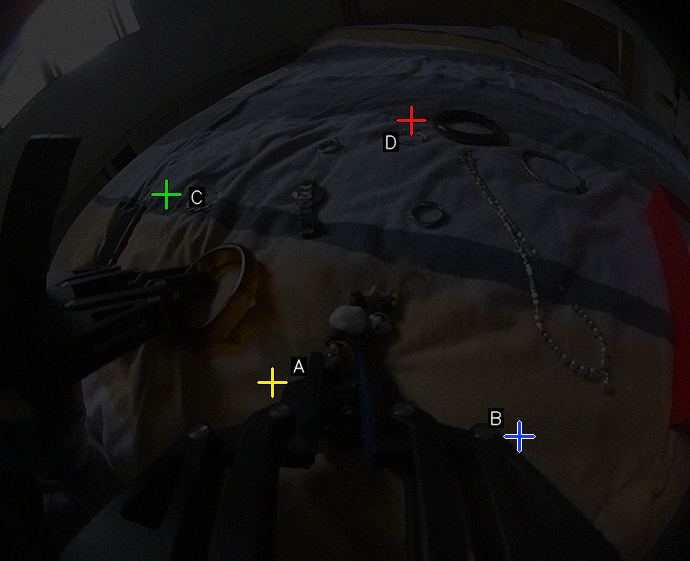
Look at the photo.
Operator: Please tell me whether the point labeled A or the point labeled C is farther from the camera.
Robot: the point labeled C
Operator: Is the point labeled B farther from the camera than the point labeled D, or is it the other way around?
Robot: the point labeled D
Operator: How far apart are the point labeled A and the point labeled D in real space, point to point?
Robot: 28.1 cm
